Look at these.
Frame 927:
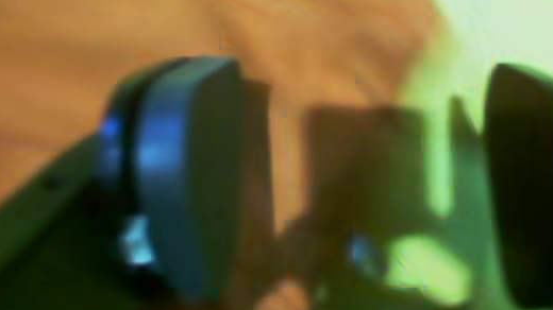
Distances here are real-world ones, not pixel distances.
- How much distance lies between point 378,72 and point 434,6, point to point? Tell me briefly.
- I'd say 3.1 centimeters.
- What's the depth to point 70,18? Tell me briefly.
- That's 15.7 centimeters.
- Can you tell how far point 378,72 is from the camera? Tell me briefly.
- I'd say 16.1 centimeters.
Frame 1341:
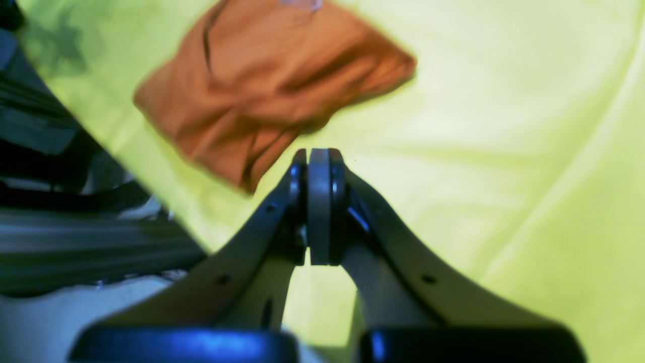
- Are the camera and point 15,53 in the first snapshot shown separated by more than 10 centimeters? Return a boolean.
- true
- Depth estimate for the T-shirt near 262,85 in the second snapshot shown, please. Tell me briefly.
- That's 26.9 centimeters.
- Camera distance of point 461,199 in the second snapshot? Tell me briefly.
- The depth is 25.0 centimeters.
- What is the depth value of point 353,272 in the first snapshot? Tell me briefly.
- Around 15.7 centimeters.
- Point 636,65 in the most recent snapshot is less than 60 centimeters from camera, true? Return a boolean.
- true
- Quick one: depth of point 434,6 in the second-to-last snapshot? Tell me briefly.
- About 17.0 centimeters from the camera.
